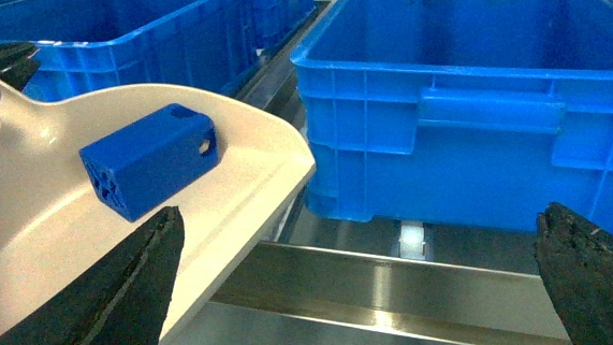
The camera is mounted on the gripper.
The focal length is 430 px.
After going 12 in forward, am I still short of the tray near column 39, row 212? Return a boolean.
false
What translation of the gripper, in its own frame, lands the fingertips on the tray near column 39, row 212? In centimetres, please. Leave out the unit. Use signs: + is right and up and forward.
(-20.0, -12.9, 14.4)
